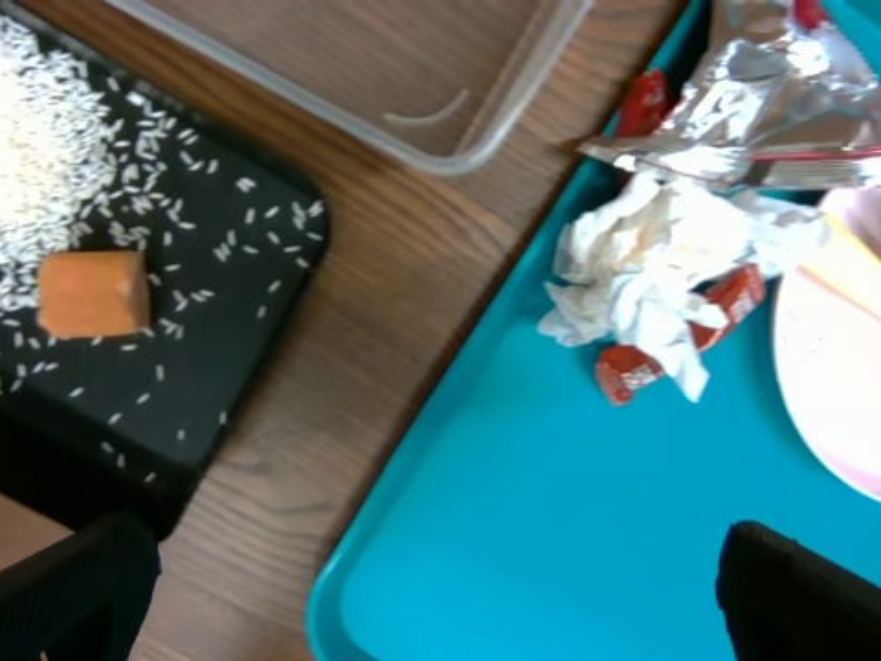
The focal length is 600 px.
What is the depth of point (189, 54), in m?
0.265
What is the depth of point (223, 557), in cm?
30.7
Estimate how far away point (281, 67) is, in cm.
26.5
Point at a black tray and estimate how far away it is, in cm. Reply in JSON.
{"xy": [199, 375], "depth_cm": 28.7}
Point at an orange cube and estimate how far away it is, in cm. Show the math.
Pixel: (96, 292)
Edges: (93, 252), (93, 336)
Apparent size = 336 - 252 = 84 px
Actual size ≈ 3.7 cm
Depth = focal length * actual size / apparent size = 600 * 3.7 / 84 = 26.4 cm
